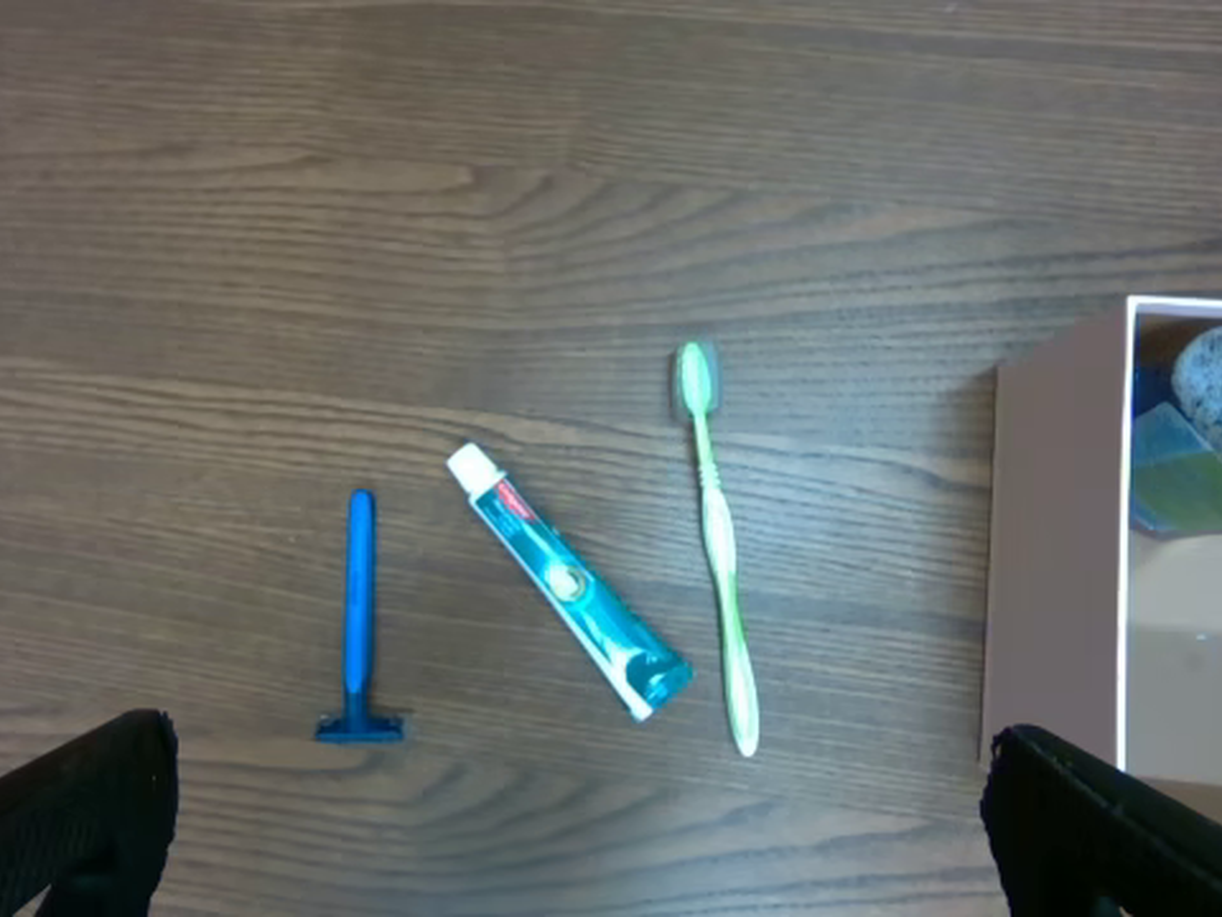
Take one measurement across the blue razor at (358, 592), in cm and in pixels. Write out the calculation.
True size ≈ 11.3 cm
Edges: (358, 490), (358, 742)
Size in the image = 742 - 490 = 252 px
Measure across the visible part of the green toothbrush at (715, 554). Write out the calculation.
True size ≈ 18.1 cm
Edges: (691, 342), (737, 744)
Size in the image = √((737 - 691)² + (744 - 342)²) = 405 px
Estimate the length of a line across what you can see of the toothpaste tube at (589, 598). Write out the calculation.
True size ≈ 14.4 cm
Edges: (470, 444), (666, 698)
Size in the image = √((666 - 470)² + (698 - 444)²) = 321 px
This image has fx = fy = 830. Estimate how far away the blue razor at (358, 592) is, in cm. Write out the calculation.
Distance from the camera = focal length · true size / size in the image = 830 · 11.3 / 252 = 37.2 cm
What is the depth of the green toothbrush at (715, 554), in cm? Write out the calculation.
Distance from the camera = focal length · true size / size in the image = 830 · 18.1 / 405 = 37.1 cm
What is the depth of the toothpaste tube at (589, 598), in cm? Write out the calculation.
Distance from the camera = focal length · true size / size in the image = 830 · 14.4 / 321 = 37.2 cm
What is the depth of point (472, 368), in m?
0.40
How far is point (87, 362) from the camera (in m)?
0.41
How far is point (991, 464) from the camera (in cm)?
38.2
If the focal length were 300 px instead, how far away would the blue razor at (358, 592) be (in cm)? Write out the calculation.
Distance from the camera = focal length · true size / size in the image = 300 · 11.3 / 252 = 13.5 cm
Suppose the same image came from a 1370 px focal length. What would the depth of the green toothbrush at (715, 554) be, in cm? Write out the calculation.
Distance from the camera = focal length · true size / size in the image = 1370 · 18.1 / 405 = 61.2 cm
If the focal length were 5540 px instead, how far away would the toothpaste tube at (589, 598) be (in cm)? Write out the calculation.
Distance from the camera = focal length · true size / size in the image = 5540 · 14.4 / 321 = 248.5 cm
